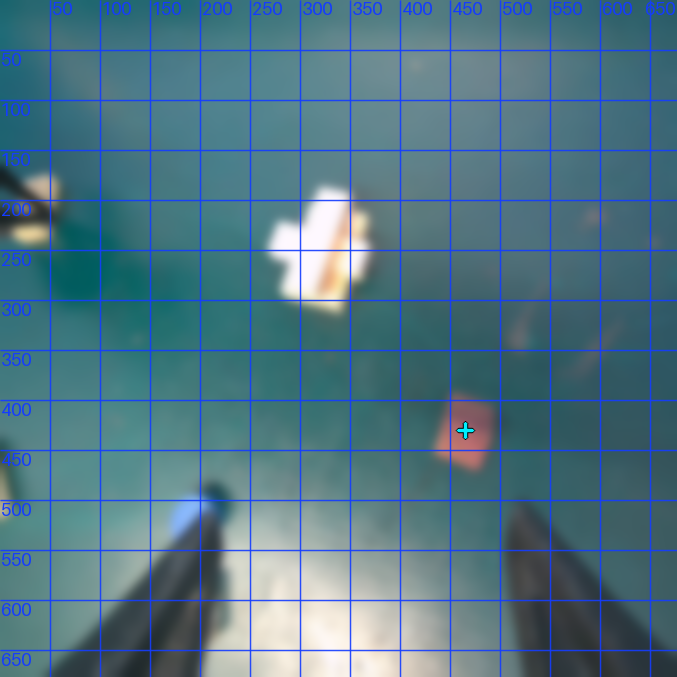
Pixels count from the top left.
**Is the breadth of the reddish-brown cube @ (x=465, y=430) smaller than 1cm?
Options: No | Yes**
No

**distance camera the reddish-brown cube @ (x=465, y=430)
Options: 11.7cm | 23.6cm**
23.6cm

